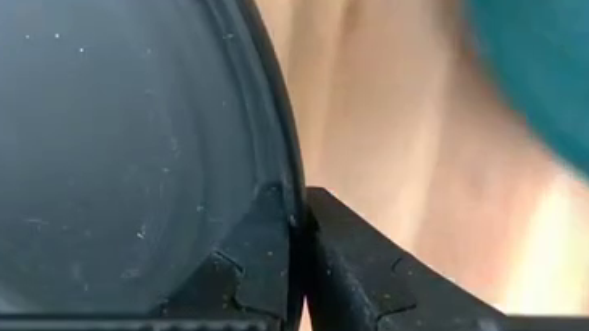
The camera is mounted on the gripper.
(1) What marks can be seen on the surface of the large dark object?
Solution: It has small pale specks and faint scuffs scattered across it.
(2) What's the depth of the black plate at pixel x=5, y=68 in this frame?
Solution: 13.1cm
(3) Seen from the camera, which is farther off, point x=23, y=78 or point x=575, y=301?
Solution: point x=575, y=301
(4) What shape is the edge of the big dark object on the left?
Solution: Curved, like part of a circle
(5) Which one is deeper in the image, point x=517, y=322 or point x=150, y=272?
Solution: point x=150, y=272
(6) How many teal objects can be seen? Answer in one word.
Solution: One
(7) Camera distance of point x=381, y=204?
Solution: 21.5cm
